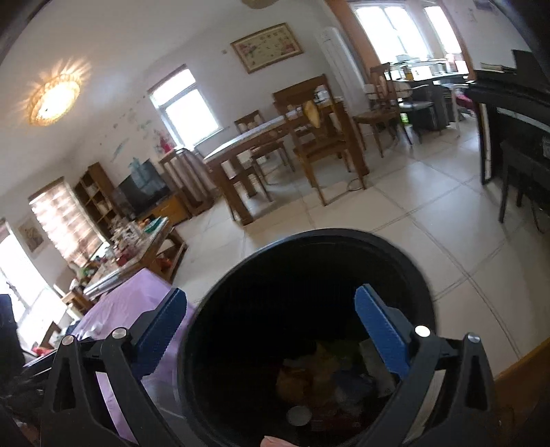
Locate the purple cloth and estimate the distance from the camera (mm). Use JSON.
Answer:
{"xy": [131, 303], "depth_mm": 350}

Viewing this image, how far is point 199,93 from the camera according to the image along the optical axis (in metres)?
2.629

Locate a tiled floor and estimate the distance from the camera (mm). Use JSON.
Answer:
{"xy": [430, 213], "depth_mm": 1038}

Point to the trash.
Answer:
(327, 375)

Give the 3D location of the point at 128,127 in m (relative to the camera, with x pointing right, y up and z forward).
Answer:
(-2.472, 1.794, 2.764)

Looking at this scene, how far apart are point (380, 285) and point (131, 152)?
4070 mm

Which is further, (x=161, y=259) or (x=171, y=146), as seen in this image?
(x=171, y=146)

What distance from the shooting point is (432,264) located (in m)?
0.797

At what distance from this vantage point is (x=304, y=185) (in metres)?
2.153

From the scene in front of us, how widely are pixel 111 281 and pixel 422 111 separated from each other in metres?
3.822

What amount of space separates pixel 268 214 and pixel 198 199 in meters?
1.721

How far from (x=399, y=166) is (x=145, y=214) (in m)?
3.662

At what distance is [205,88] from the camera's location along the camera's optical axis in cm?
259.4

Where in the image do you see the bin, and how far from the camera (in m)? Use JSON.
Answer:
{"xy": [406, 265], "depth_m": 0.162}

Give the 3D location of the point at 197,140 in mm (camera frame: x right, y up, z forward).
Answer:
(-1192, 1465, 3086)

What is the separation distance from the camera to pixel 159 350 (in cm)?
7.5

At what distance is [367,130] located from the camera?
8.355 feet

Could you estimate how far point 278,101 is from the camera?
1219 mm

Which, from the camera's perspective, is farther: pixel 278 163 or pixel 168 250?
pixel 278 163

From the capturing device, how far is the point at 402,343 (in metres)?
0.060

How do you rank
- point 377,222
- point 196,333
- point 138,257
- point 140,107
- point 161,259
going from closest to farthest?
point 196,333 → point 377,222 → point 138,257 → point 161,259 → point 140,107
